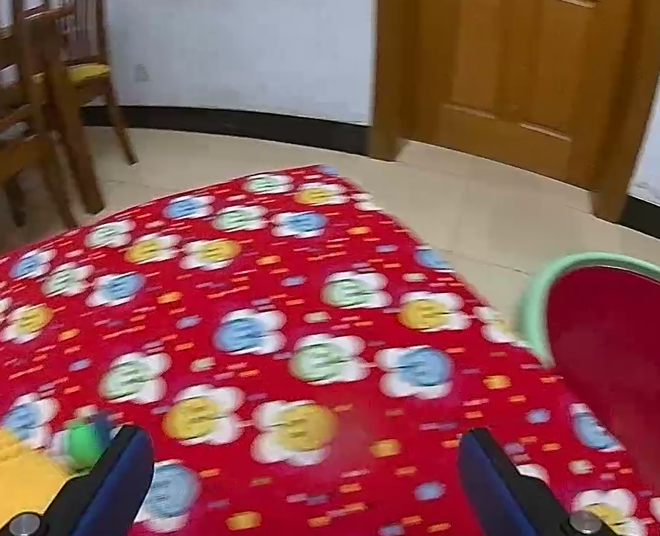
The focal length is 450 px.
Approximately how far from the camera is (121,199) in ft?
4.963

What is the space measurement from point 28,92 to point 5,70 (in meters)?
0.102

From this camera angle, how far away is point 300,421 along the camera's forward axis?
213 mm

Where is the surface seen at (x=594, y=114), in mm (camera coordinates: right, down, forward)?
(1002, -601, 1438)

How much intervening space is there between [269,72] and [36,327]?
1.628m

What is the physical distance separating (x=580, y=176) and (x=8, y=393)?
6.180 feet

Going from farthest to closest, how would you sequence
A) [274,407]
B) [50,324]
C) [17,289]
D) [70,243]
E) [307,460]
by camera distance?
[70,243]
[17,289]
[50,324]
[274,407]
[307,460]

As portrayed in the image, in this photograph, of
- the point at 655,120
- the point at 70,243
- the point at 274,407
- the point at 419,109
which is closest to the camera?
the point at 274,407

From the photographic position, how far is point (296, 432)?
0.681ft

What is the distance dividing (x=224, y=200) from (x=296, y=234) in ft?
0.276

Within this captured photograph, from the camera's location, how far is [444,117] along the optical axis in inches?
67.49

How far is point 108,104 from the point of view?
1522 mm

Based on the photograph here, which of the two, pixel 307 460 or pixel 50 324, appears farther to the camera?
pixel 50 324

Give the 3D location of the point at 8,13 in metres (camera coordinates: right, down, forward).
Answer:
(-0.821, -0.698, 0.819)

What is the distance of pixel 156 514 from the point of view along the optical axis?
0.170m

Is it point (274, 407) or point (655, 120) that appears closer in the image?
point (274, 407)

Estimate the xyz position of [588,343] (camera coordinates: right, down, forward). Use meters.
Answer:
(0.264, 0.070, 0.401)

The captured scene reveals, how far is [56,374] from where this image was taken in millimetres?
231

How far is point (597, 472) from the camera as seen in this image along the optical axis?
18.1cm

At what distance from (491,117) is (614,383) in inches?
57.04

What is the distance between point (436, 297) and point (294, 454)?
138mm

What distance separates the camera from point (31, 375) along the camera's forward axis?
0.229 m
